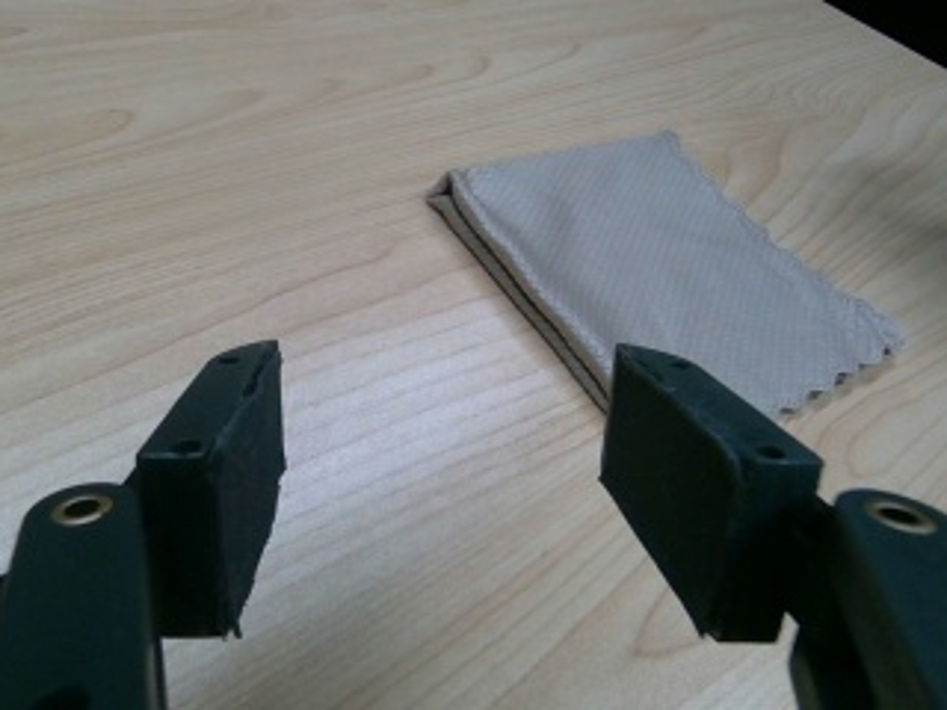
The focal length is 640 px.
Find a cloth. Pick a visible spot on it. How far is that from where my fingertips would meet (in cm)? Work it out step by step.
Where the fingertips would meet: pixel (436, 398), depth: about 11.4 cm
Cloth: pixel (611, 238), depth: about 23.2 cm
Forward = object depth - fingertip depth = 23.2 - 11.4 = 11.8 cm
Right of the fingertips: about 7.3 cm
Down from the fingertips: about -5.0 cm
Total distance = sqrt(forward^2 + right^2 + down^2) = sqrt(11.8^2 + 7.3^2 + (-5.0)^2) = 14.7 cm
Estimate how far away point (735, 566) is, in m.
0.07
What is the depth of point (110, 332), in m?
0.17
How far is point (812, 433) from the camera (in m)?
0.19
